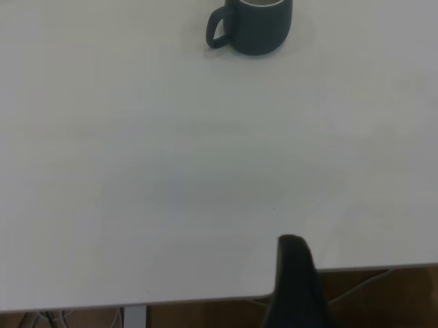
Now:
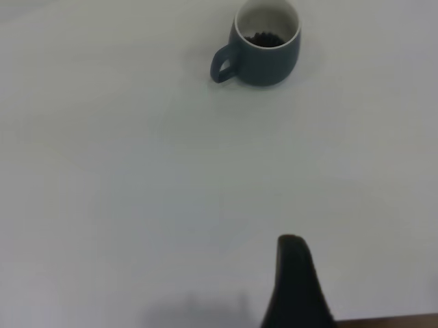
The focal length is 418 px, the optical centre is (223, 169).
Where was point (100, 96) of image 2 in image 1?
[98, 63]
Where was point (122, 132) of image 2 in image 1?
[118, 95]
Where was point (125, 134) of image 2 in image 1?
[121, 97]
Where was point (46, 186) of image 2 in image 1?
[40, 143]
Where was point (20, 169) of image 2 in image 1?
[15, 128]
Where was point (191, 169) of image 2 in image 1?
[186, 129]
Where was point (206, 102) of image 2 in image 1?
[201, 69]
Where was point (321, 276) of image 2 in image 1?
[318, 229]
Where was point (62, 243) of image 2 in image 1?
[53, 196]
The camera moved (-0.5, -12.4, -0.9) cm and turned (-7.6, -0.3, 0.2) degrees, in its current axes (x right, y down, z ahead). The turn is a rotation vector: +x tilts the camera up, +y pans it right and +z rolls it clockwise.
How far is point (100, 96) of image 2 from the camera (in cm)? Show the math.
Same point in image 1: (98, 63)
Lens distortion: small
With the camera's turn undone = (98, 63) rotated by (7.6, 0.3, -0.2) degrees = (94, 2)
Disparity in y = 2 - 96 = -94 px
Pixels from centre = 2 - 169 = -167 px
Depth = (focal length * move down - pixels from centre * move ahead) / disparity = (418 * (-12.4) - (-167) * (-0.9)) / (-94) = (-5183.2 - 150.3) / (-94) = -5333.5 / (-94) = 56.7 cm
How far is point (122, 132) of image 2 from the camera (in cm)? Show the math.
Same point in image 1: (118, 95)
Lens distortion: small
With the camera's turn undone = (118, 95) rotated by (7.6, 0.3, -0.2) degrees = (117, 37)
Disparity in y = 37 - 132 = -95 px
Pixels from centre = 37 - 169 = -132 px
Depth = (focal length * move down - pixels from centre * move ahead) / disparity = (418 * (-12.4) - (-132) * (-0.9)) / (-95) = (-5183.2 - 118.8) / (-95) = -5302 / (-95) = 55.8 cm
